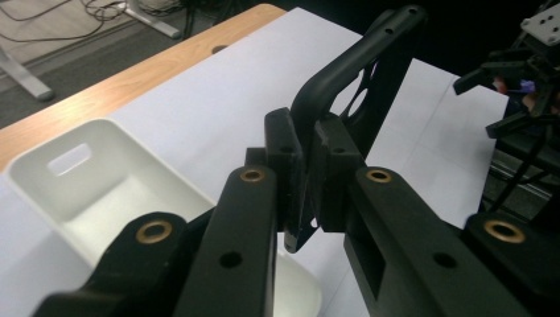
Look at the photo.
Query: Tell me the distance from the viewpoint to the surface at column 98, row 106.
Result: Maybe 45.6 centimetres.
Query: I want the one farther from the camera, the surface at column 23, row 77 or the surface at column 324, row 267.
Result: The surface at column 23, row 77, it's more distant.
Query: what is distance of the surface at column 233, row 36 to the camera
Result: Roughly 63.4 centimetres from the viewpoint.
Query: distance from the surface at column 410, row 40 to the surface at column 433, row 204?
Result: Close to 32.6 centimetres.
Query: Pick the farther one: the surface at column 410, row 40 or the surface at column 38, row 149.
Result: The surface at column 38, row 149 is deeper.
